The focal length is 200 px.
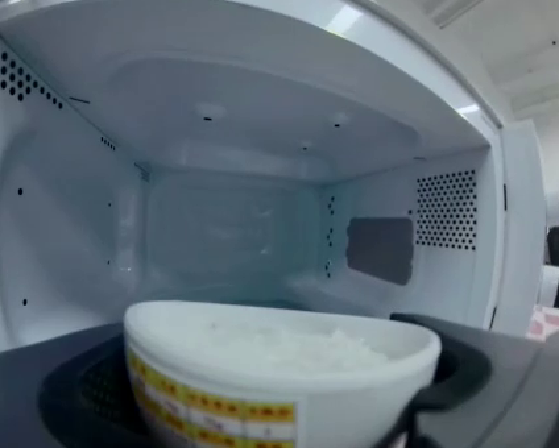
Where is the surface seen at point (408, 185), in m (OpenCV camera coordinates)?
(0.145, -0.044, 0.201)

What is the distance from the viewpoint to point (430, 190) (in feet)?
0.57

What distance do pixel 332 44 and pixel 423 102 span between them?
6.9 cm

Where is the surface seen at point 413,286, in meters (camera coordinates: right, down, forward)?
(0.143, 0.067, 0.186)

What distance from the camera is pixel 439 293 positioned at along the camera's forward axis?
154 mm

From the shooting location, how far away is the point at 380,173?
0.804 feet

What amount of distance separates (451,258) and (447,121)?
117 mm

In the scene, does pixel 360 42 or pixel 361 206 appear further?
pixel 361 206

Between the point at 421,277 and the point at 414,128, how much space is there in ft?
0.47

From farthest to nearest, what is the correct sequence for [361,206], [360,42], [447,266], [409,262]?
[361,206] → [409,262] → [447,266] → [360,42]

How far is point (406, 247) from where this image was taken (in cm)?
20.0

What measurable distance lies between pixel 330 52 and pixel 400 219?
0.648 feet

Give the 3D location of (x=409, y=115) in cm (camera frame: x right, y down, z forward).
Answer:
(8.7, -7.2, 10.9)

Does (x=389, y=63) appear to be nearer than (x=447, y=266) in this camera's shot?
Yes

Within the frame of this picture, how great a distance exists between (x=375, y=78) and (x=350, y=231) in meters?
0.24

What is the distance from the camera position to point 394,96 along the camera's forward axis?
95 millimetres

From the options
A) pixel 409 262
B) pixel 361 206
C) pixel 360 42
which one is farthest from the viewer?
pixel 361 206

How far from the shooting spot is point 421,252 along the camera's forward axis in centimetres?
18.0

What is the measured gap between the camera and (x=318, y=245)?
1.199 ft

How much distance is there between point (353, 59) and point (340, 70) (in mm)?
10

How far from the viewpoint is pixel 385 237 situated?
0.23 meters

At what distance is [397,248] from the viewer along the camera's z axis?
0.21m
